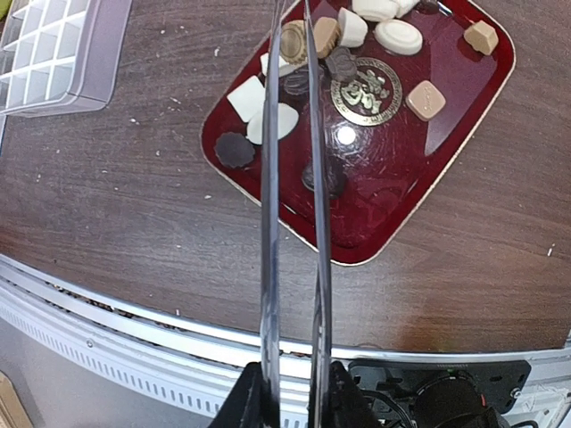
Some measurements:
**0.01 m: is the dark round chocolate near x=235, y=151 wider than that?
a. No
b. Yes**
b.

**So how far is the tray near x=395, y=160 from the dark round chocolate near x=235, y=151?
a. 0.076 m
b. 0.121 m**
b.

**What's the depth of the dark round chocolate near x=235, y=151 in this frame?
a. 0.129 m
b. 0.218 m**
b.

